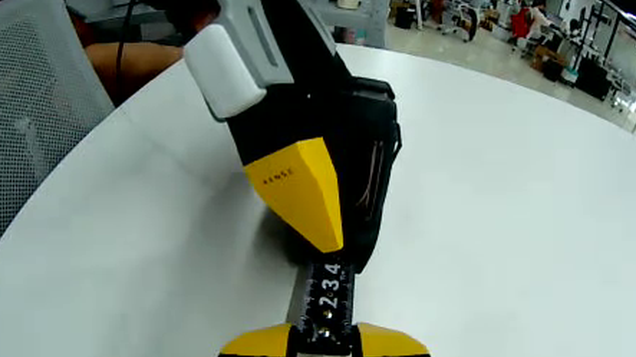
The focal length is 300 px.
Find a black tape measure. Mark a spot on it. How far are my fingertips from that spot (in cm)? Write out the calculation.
Where the fingertips would meet: at (340, 322), depth ≈ 12.5 cm
Black tape measure: at (325, 323), depth ≈ 11.9 cm
Ahead = object depth - fingertip depth = 11.9 - 12.5 = -0.6 cm
Right of the fingertips ≈ -0.7 cm
Down from the fingertips ≈ -0.3 cm
Straight-line distance = √(ahead² + right² + down²) = √((-0.6)² + (-0.7)² + (-0.3)²) = 1.0 cm
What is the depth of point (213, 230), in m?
0.175
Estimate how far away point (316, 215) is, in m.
0.119
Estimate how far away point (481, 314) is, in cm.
14.9
